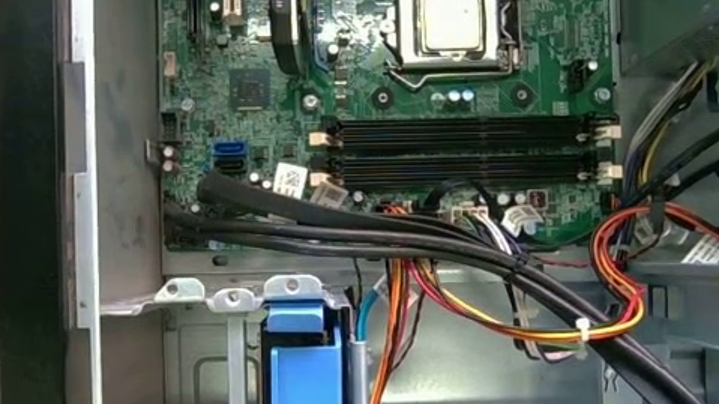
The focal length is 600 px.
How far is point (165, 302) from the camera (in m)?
0.182
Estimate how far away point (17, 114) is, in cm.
16.3
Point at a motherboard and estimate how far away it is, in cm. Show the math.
Location: (371, 47)
Endpoints: (161, 65), (613, 65)
Span in the image = 613 - 161 = 452 px
Physical span: about 24.6 cm
Distance from the camera = focal length * physical span / span in the image = 600 * 24.6 / 452 = 32.7 cm
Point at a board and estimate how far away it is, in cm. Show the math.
Location: (224, 87)
Endpoints: (159, 49), (609, 34)
Span in the image = sqrt((609 - 159)^2 + (49 - 34)^2) = 450 px
Physical span: about 24.6 cm
Distance from the camera = focal length * physical span / span in the image = 600 * 24.6 / 450 = 32.8 cm
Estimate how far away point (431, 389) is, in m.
0.335
